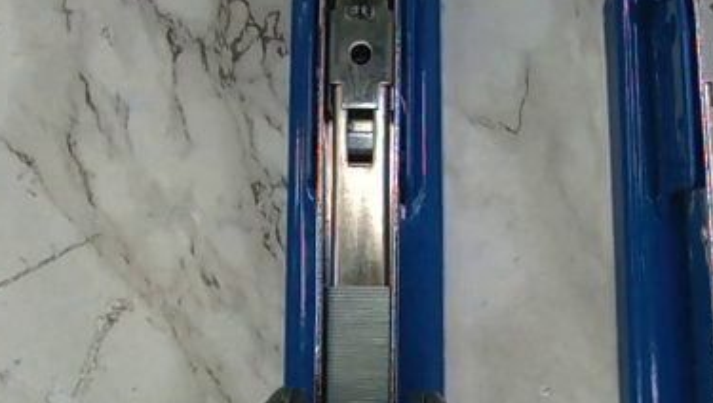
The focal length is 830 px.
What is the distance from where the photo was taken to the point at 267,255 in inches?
7.33

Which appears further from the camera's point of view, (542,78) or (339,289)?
(542,78)

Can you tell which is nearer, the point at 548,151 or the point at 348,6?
the point at 348,6

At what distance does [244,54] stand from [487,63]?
54 millimetres

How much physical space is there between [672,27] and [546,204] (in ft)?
0.15

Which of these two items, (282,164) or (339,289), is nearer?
(339,289)

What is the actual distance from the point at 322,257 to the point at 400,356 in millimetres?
26

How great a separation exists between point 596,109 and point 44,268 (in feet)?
0.42

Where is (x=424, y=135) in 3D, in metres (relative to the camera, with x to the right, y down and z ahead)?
(0.014, -0.013, 0.165)

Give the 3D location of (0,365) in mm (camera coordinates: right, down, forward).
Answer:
(-82, 38, 190)

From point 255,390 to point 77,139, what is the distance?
0.227 feet

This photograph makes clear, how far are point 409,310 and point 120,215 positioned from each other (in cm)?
7.1

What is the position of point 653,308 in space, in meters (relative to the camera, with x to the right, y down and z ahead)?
(0.062, 0.022, 0.169)

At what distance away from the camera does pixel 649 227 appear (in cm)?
17.1

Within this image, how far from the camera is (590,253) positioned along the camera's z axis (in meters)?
0.18

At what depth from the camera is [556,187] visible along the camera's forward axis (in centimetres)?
18.2

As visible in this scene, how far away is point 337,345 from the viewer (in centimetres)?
15.4

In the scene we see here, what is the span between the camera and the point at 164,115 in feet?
0.62

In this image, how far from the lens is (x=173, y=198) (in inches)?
7.43

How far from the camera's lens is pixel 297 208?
0.17 metres

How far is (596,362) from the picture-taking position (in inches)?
7.05
